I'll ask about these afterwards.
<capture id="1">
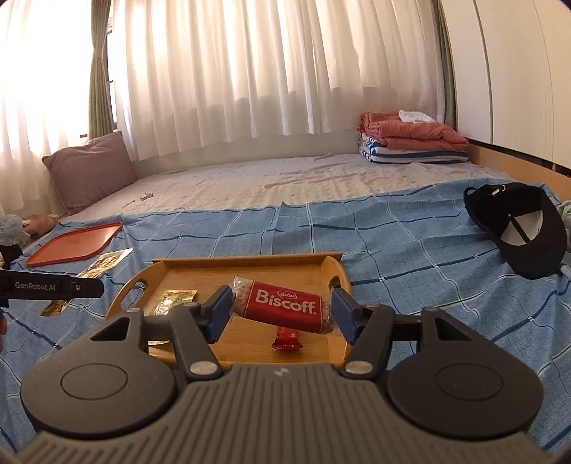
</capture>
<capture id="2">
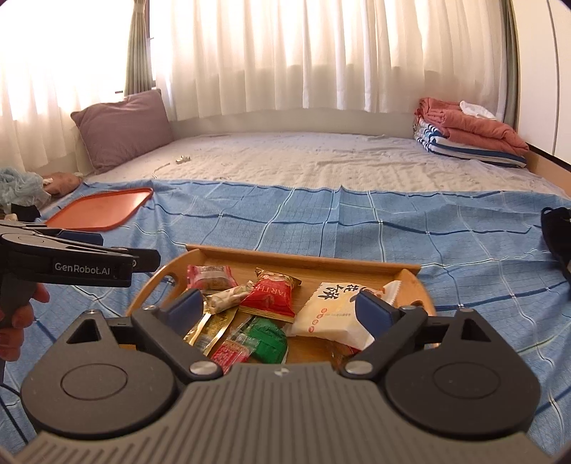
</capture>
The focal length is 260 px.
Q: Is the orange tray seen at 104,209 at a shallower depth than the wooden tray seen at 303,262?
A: no
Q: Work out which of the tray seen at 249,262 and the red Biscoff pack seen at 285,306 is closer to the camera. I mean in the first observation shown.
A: red Biscoff pack
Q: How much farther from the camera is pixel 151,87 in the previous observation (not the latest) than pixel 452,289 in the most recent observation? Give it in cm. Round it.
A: 108
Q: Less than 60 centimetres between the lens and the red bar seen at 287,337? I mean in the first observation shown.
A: yes
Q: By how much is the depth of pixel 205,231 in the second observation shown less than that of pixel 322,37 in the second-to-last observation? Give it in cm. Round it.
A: 75
